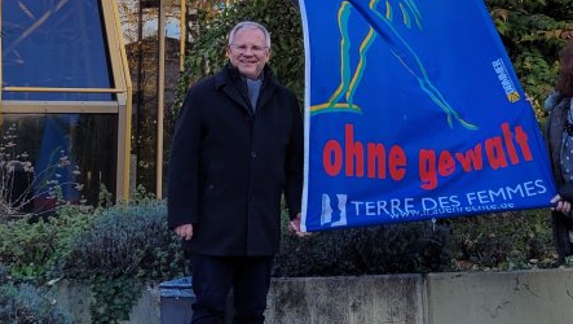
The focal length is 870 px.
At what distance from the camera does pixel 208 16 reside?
726 centimetres

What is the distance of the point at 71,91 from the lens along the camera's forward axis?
38.2 ft

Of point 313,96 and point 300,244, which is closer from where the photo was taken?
point 313,96

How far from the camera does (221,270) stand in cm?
431

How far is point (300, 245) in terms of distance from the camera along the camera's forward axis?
17.6 ft

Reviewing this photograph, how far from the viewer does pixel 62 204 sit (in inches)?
301

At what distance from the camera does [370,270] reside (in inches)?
210

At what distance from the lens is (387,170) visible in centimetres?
450

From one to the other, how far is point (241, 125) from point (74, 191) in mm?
7605

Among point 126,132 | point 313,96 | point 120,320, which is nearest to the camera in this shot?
point 313,96

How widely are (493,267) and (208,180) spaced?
90.4 inches

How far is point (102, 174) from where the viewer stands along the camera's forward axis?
11846 millimetres

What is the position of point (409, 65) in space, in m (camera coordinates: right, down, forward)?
(0.66, -0.51, 4.63)

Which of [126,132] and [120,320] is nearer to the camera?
[120,320]

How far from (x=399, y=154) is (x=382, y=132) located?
0.14 metres

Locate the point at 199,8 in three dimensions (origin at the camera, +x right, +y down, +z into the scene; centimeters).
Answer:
(-72, -127, 721)

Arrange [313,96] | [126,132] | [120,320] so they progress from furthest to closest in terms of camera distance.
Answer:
[126,132] > [120,320] > [313,96]

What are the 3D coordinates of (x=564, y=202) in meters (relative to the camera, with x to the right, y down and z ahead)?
(1.43, 0.21, 4.48)

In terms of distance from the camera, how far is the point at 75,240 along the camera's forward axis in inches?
224

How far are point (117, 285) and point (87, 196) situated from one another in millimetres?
6630

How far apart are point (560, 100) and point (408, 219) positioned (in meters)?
1.14

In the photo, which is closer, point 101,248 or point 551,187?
point 551,187

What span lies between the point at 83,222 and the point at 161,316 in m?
1.79
